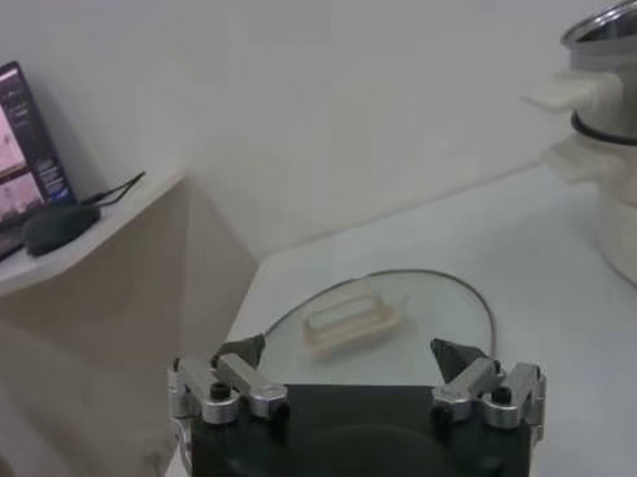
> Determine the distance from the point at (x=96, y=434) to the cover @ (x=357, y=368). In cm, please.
90.4 centimeters
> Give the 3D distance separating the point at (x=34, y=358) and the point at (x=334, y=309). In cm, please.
84.9 centimeters
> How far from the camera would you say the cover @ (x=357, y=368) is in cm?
42.8 centimeters
